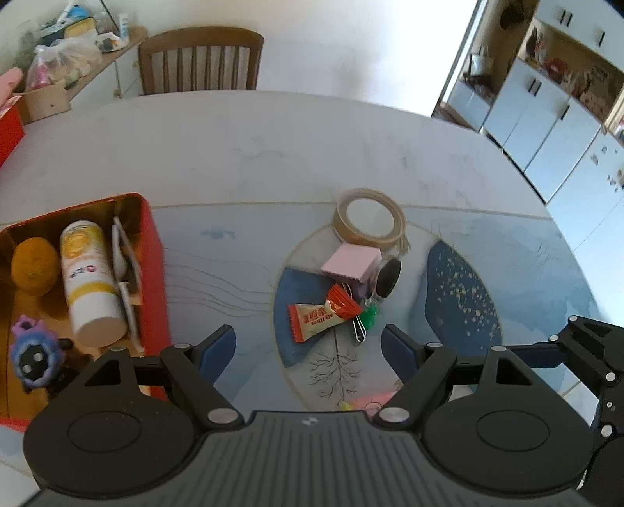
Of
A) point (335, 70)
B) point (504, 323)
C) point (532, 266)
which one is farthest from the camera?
point (335, 70)

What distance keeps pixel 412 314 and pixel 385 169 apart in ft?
0.72

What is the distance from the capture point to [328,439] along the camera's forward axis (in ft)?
0.17

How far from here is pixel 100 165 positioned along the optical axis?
1.018 ft

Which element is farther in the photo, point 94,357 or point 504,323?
point 504,323

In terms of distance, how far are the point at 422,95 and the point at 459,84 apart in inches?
71.78

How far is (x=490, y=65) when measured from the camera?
2054 mm

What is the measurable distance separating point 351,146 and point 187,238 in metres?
0.27

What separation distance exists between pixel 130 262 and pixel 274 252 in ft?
0.45

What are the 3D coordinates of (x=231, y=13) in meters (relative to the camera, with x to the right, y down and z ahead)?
(-0.276, -0.882, 0.743)

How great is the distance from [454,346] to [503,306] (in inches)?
3.98

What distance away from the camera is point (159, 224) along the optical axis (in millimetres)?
274

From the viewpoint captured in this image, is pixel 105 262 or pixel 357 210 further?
pixel 357 210

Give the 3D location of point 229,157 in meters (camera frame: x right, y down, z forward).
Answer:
(-0.101, -0.130, 0.348)

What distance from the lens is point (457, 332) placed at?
258 millimetres

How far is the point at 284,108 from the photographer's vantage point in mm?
445

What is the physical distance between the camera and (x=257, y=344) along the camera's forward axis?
22.4cm

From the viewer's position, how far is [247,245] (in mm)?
277

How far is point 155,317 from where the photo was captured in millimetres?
180

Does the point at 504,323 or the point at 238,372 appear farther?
the point at 504,323

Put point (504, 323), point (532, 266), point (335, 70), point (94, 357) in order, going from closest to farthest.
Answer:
point (94, 357)
point (504, 323)
point (532, 266)
point (335, 70)

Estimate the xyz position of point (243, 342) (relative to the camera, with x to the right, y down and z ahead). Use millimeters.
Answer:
(-52, 66, 223)

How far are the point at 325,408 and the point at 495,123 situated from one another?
2.75 metres
